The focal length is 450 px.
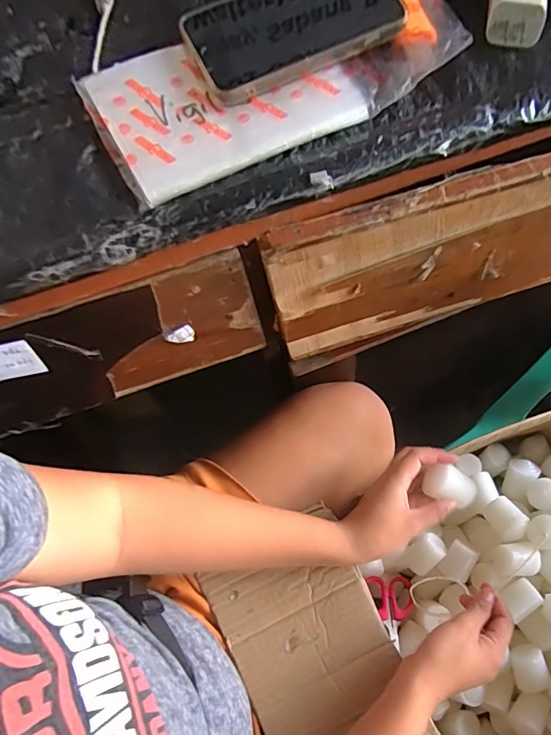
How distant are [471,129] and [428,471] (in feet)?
0.910

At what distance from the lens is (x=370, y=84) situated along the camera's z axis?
15.95 inches

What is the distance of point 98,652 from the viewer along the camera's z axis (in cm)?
24.5

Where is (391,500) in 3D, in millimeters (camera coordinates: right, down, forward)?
(107, 123, 378)

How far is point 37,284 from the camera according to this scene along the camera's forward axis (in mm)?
365

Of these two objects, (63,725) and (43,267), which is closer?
(63,725)

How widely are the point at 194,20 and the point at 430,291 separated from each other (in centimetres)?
27.1

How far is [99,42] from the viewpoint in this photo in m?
0.451

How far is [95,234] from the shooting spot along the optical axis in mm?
368

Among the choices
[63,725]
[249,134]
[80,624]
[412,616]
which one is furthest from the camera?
[412,616]

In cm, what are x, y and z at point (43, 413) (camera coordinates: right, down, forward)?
(-20.2, 5.5, 45.8)

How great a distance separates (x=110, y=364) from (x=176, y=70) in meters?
0.225

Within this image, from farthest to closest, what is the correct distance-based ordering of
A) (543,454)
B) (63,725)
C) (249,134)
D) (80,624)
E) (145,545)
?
(543,454), (249,134), (145,545), (80,624), (63,725)

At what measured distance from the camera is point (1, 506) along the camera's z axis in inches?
10.03

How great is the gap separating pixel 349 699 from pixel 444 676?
0.320 ft

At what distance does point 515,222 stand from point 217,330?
28.8 cm

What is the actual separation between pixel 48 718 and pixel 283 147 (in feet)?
1.268

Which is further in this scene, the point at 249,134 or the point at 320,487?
the point at 320,487

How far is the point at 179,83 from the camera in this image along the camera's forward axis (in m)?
0.417

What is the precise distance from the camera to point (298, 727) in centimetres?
33.6

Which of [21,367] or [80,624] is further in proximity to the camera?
[21,367]

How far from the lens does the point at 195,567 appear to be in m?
0.370

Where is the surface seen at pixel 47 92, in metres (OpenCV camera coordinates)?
(-0.153, -0.180, 0.430)
